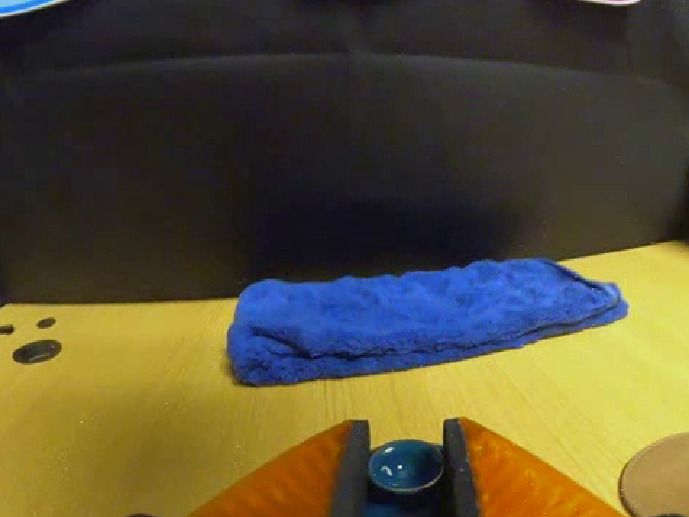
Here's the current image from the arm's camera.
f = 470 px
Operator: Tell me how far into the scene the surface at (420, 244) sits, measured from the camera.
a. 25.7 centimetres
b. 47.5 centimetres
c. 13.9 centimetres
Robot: b
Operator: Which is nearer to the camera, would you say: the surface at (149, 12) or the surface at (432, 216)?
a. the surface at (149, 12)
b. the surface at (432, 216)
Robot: a
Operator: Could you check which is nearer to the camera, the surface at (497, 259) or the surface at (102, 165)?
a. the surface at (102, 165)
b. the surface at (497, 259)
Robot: a
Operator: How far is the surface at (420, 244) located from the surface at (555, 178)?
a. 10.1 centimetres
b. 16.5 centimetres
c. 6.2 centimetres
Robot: b
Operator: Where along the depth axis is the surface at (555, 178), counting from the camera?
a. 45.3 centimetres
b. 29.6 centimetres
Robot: a
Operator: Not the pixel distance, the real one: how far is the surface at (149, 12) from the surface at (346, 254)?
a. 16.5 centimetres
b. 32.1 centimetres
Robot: b
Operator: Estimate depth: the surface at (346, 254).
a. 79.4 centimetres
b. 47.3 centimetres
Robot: b
